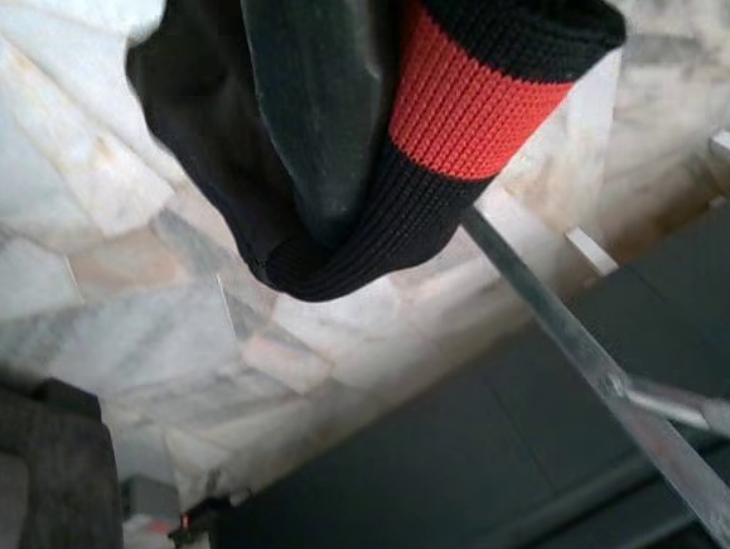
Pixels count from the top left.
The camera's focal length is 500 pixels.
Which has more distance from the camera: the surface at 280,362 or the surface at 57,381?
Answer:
the surface at 280,362
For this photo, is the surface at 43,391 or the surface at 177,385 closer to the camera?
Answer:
the surface at 43,391
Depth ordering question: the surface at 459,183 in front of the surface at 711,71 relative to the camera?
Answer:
yep
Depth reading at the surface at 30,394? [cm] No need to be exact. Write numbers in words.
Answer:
one hundred one centimetres
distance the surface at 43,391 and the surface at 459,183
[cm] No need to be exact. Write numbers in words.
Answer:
one hundred fifteen centimetres
